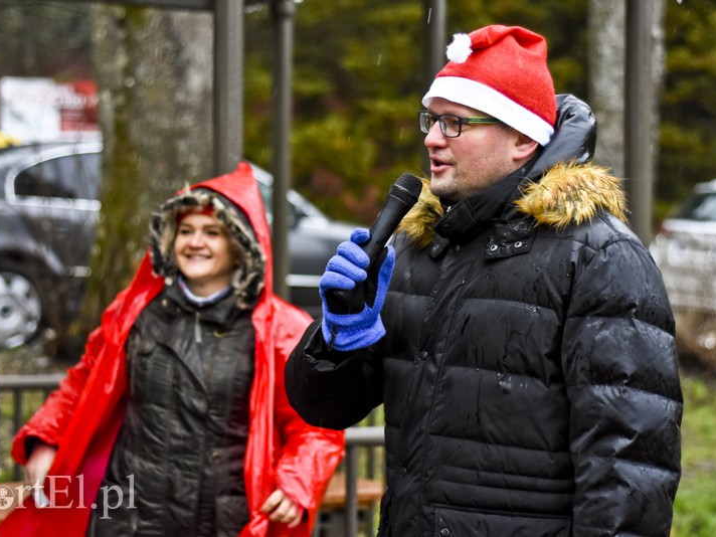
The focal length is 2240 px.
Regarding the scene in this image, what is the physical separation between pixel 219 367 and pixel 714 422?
940 cm

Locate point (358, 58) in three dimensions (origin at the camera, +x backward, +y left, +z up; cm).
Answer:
(-4172, -1, 390)

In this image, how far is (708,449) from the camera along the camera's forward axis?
48.3 feet

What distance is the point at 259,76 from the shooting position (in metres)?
41.2

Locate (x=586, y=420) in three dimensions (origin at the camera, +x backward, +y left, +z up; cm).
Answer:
(-450, -46, -31)

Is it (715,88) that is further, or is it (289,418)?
(715,88)

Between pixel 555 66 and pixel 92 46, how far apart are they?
1181 cm

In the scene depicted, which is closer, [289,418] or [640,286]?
[640,286]

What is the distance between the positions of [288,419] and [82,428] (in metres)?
0.65

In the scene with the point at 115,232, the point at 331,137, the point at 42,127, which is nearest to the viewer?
the point at 115,232

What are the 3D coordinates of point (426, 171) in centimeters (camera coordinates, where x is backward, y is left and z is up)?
(-785, -24, 34)

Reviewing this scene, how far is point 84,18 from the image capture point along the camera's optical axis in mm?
50488

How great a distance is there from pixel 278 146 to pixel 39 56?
36.2 metres

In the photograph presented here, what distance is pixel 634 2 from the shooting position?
7741mm

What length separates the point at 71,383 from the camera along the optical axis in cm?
724

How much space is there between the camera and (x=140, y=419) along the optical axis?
22.7ft

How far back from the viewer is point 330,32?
1700 inches

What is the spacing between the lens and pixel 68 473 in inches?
274

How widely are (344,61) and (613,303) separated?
37126 millimetres

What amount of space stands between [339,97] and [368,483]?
34023 millimetres

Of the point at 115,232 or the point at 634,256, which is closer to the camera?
the point at 634,256

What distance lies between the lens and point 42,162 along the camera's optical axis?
18435 millimetres

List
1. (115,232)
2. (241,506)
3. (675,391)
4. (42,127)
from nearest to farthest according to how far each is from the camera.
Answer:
(675,391)
(241,506)
(115,232)
(42,127)
